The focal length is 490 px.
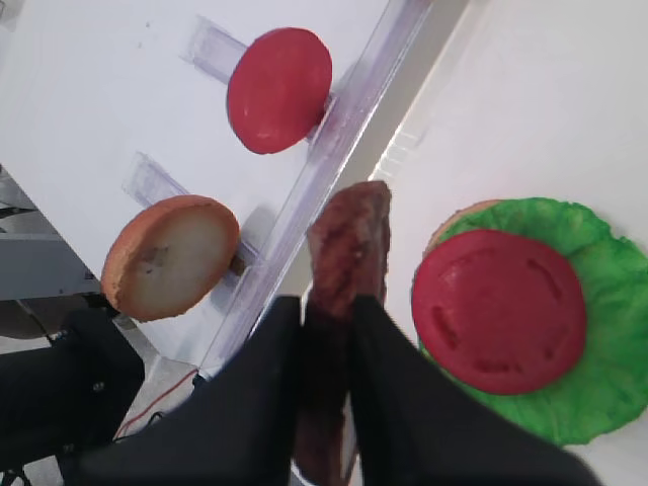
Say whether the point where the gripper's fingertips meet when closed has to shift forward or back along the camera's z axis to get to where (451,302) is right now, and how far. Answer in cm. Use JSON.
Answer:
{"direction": "forward", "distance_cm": 13.4}

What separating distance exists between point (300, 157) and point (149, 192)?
166 mm

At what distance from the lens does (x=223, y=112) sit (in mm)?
395

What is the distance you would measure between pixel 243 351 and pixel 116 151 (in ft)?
1.41

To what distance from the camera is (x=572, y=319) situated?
22.9 cm

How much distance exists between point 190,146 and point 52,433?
0.921 ft

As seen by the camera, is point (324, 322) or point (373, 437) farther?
point (324, 322)

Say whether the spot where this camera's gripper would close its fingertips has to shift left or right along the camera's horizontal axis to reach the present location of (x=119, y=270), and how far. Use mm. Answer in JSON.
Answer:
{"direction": "left", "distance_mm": 124}

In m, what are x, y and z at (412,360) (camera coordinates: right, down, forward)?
(0.015, 0.023, 0.087)

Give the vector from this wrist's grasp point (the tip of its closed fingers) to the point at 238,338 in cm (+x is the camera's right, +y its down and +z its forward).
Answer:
(-6.6, 5.8, 24.8)

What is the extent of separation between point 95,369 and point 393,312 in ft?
0.98

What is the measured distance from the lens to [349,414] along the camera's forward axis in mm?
115

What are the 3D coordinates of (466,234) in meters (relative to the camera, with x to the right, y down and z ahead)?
(0.072, 0.004, 0.256)

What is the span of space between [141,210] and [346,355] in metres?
0.38

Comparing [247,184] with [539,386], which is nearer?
[539,386]

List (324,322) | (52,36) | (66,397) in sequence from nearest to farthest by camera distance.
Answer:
(324,322)
(66,397)
(52,36)

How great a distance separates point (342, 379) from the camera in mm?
110

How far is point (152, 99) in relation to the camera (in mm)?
442

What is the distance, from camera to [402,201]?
0.31 m

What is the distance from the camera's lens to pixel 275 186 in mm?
366

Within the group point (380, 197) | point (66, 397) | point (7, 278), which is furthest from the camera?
point (7, 278)

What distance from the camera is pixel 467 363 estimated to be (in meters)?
0.25

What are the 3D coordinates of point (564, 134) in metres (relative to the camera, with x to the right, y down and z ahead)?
(0.125, -0.049, 0.262)

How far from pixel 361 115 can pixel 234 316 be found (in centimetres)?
18.0

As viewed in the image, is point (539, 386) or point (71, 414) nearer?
point (539, 386)

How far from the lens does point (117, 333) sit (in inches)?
18.66

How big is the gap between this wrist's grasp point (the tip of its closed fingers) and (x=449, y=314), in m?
0.15
